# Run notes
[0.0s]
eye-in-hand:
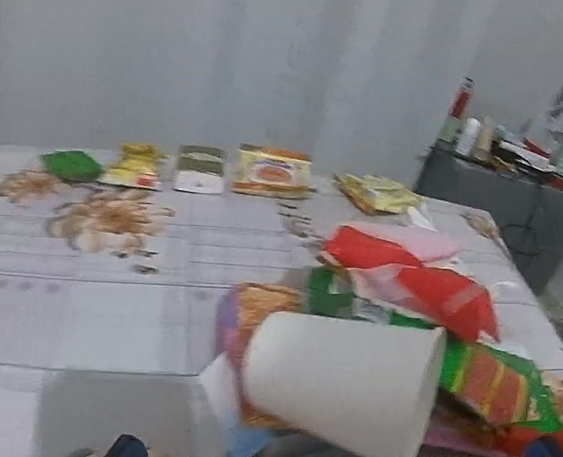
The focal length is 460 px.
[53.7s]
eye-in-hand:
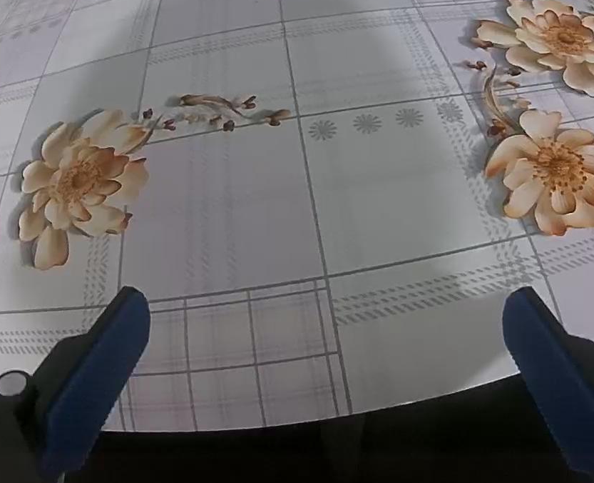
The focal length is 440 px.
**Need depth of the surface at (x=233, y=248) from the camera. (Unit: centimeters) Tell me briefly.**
The depth is 20.1 centimetres.

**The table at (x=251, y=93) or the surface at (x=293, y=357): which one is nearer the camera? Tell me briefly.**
The surface at (x=293, y=357).

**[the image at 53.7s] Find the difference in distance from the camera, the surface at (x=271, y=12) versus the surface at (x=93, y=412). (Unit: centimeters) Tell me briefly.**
The gap is 21.4 centimetres.

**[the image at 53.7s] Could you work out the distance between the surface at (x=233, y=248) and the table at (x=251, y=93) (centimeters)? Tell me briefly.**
Looks like 10.3 centimetres.

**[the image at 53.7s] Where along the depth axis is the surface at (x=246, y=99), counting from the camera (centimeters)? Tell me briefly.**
That's 24.8 centimetres.

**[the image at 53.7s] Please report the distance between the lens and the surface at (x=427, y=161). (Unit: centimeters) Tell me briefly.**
It's about 21.1 centimetres away.

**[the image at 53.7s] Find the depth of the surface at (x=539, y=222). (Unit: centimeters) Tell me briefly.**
Its depth is about 18.6 centimetres.

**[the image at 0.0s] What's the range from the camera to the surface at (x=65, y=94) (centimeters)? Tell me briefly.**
It's roughly 105.3 centimetres from the lens.

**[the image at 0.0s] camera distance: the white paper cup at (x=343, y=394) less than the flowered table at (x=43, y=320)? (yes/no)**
Yes

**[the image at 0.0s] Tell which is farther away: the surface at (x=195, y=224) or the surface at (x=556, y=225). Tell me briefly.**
The surface at (x=556, y=225) is the farther one.

